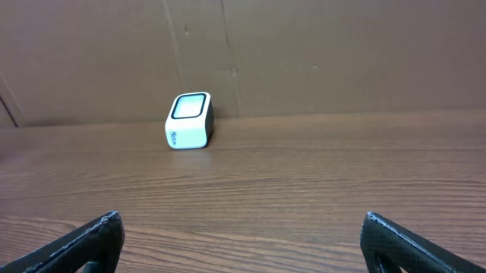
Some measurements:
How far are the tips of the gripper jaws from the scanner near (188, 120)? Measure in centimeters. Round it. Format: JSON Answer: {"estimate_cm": 45}
